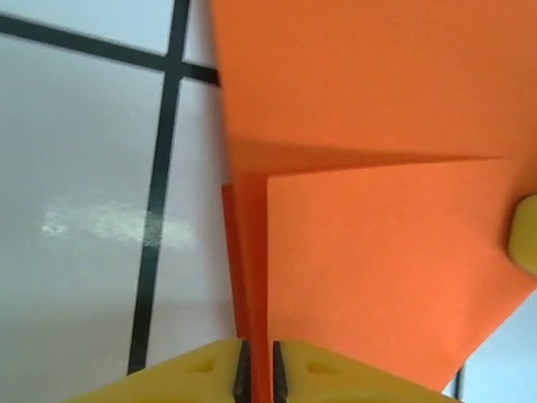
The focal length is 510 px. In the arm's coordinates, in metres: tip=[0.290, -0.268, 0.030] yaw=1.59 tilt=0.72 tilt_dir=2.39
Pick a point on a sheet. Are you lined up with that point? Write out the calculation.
Sheet: pixel (426, 57)
Going straight down, the gripper lands at: (208, 334)
Error right in the image ≈ 0.060 m
Error up in the image ≈ 0.068 m
Image right, in the arm's axes = (cos(yaw), sin(yaw)) = (cos(1.59), sin(1.59)) = (-0.019, 1.000)
Image up, in the arm's axes = (-sin(yaw), cos(yaw)) = (-1.000, -0.019)
Move = error right × image right + error up × image up = 0.060 × (-0.019, 1.000) + 0.068 × (-1.000, -0.019) = (-0.069, 0.059) m
New position = tip + move = (0.290, -0.268) + (-0.069, 0.059) = (0.221, -0.209) m
Distance to move = √((-0.069)² + 0.059²) = 0.091 m
Lined up (within 0.02 m)? 0.091 ≥ 0.02, so no
